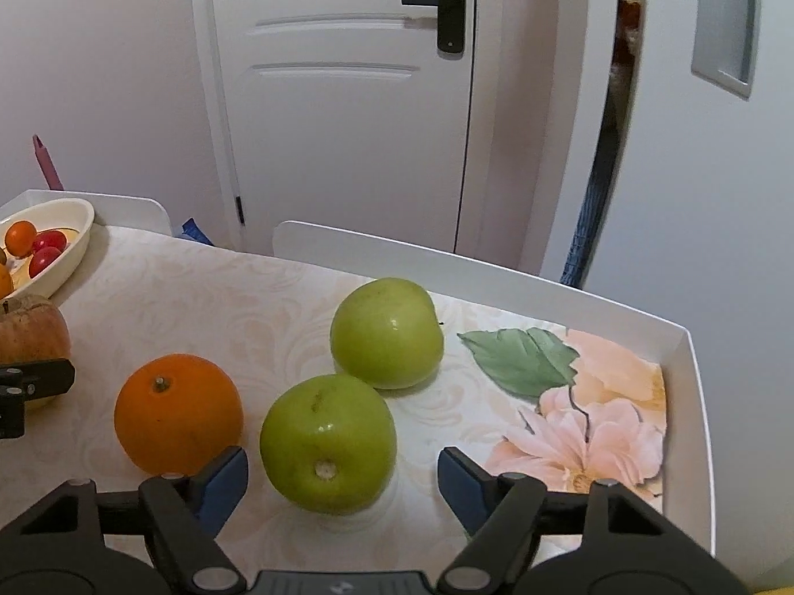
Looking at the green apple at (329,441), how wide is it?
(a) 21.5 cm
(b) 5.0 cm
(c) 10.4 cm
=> (b) 5.0 cm
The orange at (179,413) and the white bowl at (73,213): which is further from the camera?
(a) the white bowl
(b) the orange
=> (a) the white bowl
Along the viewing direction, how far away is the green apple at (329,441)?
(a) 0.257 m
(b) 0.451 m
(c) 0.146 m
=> (c) 0.146 m
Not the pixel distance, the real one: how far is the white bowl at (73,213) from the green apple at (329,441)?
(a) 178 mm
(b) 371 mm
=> (b) 371 mm
